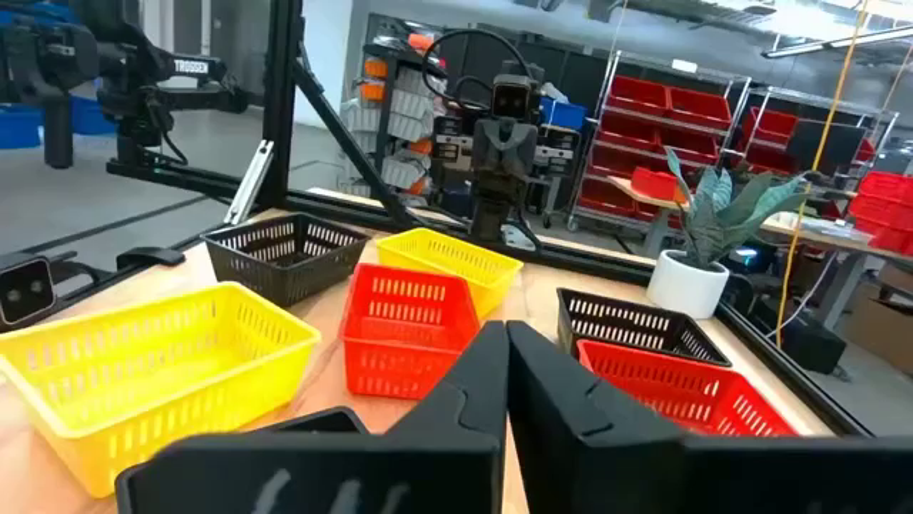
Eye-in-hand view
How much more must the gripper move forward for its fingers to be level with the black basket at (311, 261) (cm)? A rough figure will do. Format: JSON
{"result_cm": 34}
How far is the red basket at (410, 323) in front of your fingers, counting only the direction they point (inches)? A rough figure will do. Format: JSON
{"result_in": 13}
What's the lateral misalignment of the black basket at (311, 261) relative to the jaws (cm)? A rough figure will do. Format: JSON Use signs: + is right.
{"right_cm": -16}
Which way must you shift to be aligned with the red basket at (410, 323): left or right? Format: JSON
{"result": "left"}
